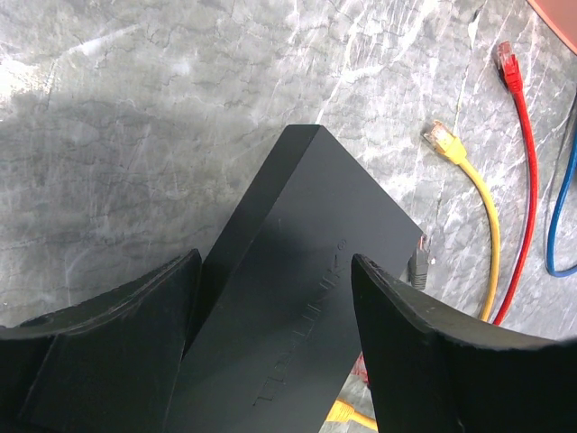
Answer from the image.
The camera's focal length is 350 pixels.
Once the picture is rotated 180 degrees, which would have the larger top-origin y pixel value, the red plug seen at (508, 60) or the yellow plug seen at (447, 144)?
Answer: the red plug
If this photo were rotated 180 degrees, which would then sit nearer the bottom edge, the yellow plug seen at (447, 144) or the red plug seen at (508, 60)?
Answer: the red plug
